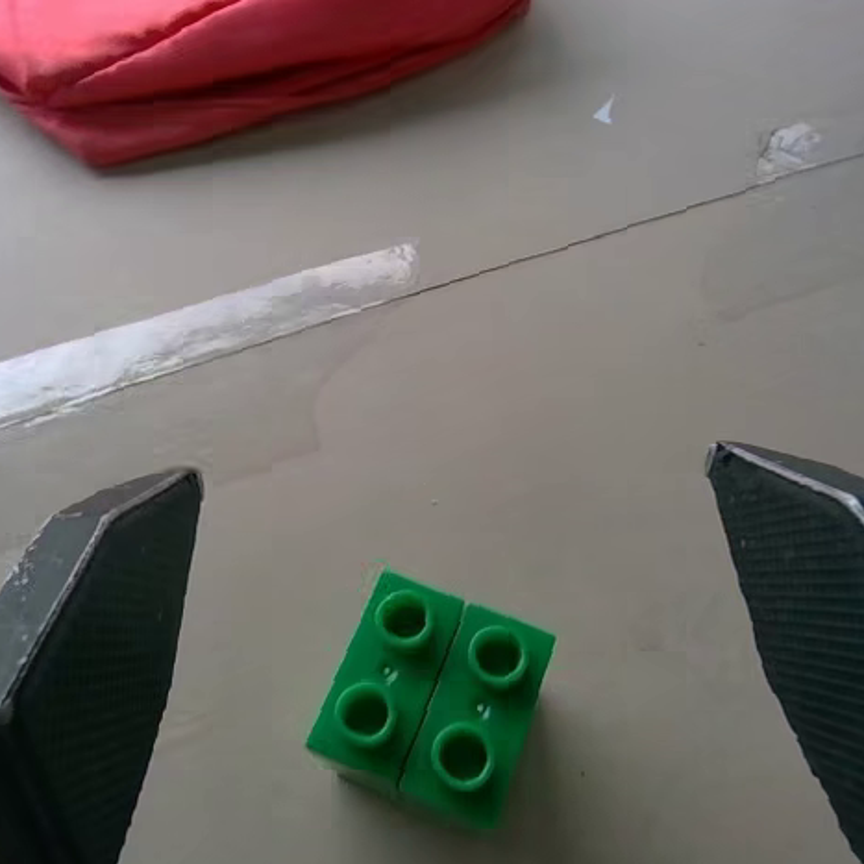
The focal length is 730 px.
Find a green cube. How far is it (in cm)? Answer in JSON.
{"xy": [383, 683], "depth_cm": 12.1}
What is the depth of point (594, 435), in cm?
18.2
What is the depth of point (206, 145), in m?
0.25
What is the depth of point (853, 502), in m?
0.07
